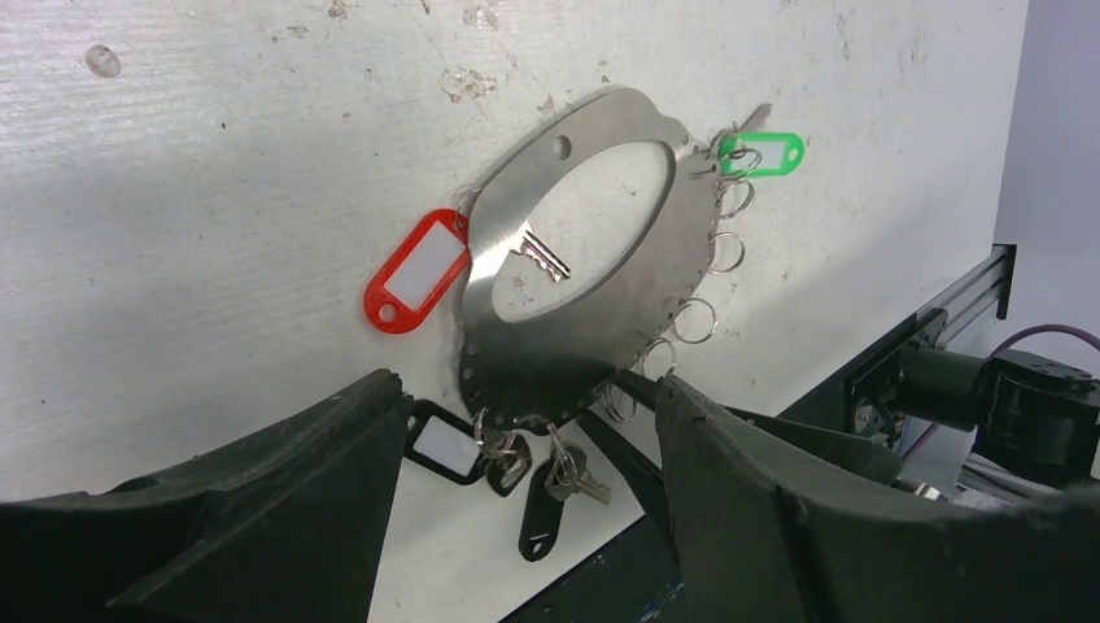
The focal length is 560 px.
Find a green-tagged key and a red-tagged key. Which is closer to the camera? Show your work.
Green-tagged key: pixel (781, 148), depth ~ 31.7 cm
Red-tagged key: pixel (422, 269), depth ~ 19.5 cm
Compare the depths: 19.5 < 31.7
Closer to the camera: red-tagged key
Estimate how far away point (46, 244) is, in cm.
13.4
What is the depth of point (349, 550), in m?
0.108
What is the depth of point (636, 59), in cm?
23.8
